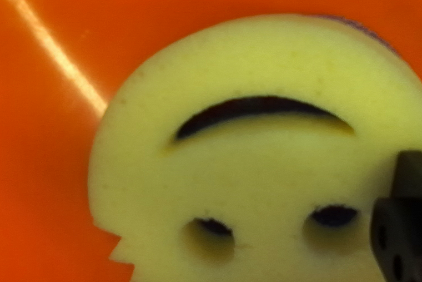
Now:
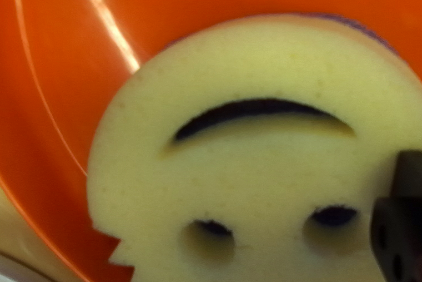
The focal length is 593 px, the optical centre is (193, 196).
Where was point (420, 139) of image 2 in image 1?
moved
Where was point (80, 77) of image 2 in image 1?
out of view
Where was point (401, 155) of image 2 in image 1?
on the gripper
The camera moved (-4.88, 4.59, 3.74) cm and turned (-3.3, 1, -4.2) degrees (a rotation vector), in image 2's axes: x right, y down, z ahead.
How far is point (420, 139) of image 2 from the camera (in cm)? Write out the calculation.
Match in image 1: it moved, so can't triangulate
Estimated depth ≈ 14.7 cm
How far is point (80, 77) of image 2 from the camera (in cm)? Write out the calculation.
Match in image 1: out of view, so can't triangulate
Estimated depth ≈ 19.5 cm
